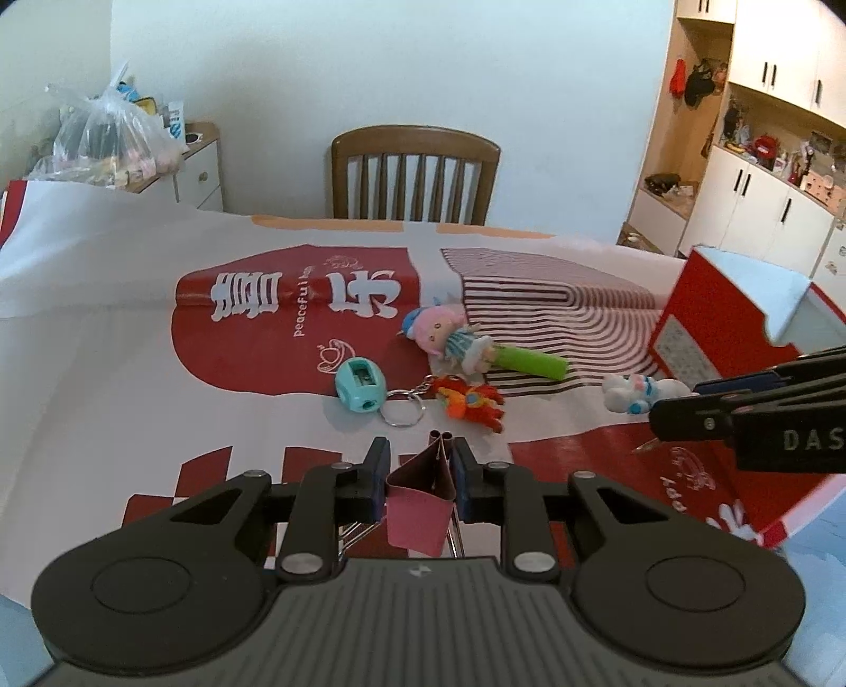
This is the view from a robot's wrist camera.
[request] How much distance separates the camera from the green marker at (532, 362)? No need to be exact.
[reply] roughly 28 cm
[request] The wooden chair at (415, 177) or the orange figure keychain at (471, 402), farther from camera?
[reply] the wooden chair
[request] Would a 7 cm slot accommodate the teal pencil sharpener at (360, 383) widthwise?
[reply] yes
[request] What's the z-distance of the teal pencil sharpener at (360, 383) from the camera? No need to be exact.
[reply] roughly 25 cm
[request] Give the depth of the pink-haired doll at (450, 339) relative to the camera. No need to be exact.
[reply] roughly 28 cm
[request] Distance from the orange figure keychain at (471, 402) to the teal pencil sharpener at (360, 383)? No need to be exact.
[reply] roughly 7 cm
